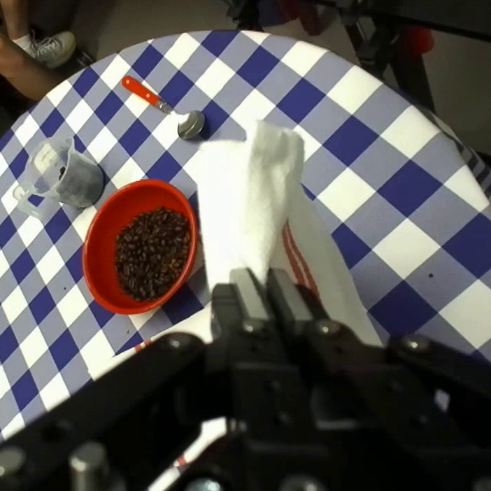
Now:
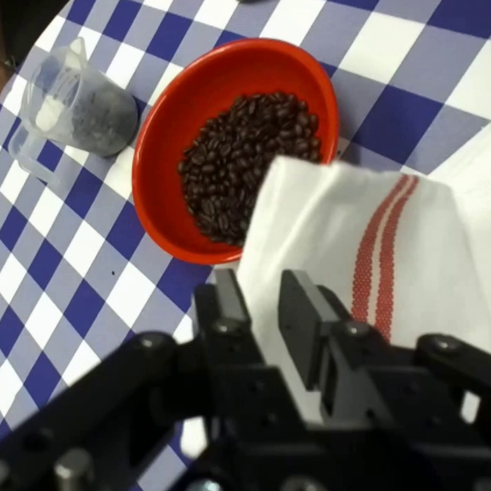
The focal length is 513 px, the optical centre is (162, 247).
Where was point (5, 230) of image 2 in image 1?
[0, 232]
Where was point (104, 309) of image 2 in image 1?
[54, 310]
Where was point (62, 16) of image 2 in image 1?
[70, 82]
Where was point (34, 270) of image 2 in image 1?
[14, 268]
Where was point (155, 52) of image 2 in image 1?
[123, 144]
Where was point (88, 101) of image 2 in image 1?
[71, 178]
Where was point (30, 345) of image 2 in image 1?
[3, 319]
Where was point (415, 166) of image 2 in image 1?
hidden
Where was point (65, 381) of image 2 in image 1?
[22, 351]
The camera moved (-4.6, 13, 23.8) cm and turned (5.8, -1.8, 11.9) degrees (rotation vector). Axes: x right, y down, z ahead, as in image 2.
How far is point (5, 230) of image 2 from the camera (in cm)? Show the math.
In image 1: (0, 232)
Lens distortion: small
Without the rotation = (0, 232) rotated by (-5.8, 1.8, -11.9) degrees = (22, 316)
Shift in y = 316 − 230 = 86 px
Pixels from centre = 316 − 247 = 69 px
Depth = (focal length × move down − pixels from centre × move ahead) ÷ shift = (513 × 13 − 69 × 23.8) ÷ 86 = (6669 − 1642.2) ÷ 86 = 5026.8 ÷ 86 = 58.5 cm
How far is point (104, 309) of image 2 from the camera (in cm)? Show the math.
In image 1: (54, 310)
Lens distortion: small
Without the rotation = (54, 310) rotated by (-5.8, 1.8, -11.9) degrees = (90, 382)
Shift in y = 382 − 309 = 73 px
Pixels from centre = 382 − 247 = 135 px
Depth = (focal length × move down − pixels from centre × move ahead) ÷ shift = (513 × 13 − 135 × 23.8) ÷ 73 = (6669 − 3213) ÷ 73 = 3456 ÷ 73 = 47.3 cm
